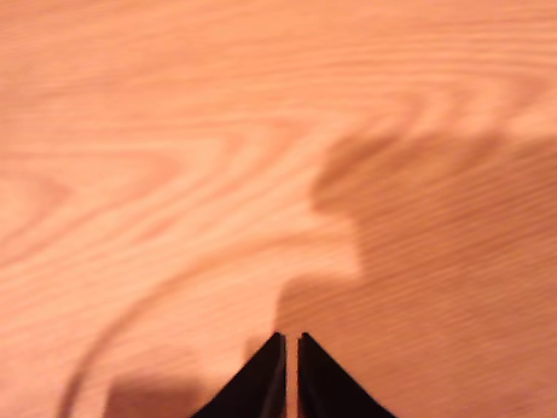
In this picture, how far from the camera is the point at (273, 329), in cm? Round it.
18 cm
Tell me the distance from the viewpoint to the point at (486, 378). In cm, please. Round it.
17 cm
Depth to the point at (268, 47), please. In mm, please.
216 mm
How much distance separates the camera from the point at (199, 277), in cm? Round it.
18 cm
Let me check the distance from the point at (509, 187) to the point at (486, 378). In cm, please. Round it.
7 cm
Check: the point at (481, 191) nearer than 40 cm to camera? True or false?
true
